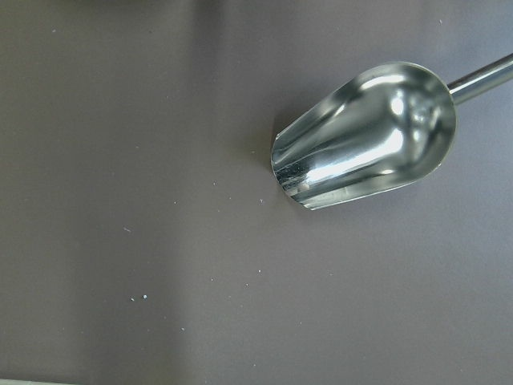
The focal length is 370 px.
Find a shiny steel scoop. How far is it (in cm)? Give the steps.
Position in the image: (365, 136)
Endpoints: (370, 68), (424, 175)
Size in pixels = sqrt((424 - 370)^2 + (175 - 68)^2) = 120 px
True size: about 9.7 cm
Depth = focal length * true size / size in pixels = 370 * 9.7 / 120 = 29.9 cm
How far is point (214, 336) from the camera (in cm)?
33.0
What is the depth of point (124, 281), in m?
0.32
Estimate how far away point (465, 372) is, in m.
0.35
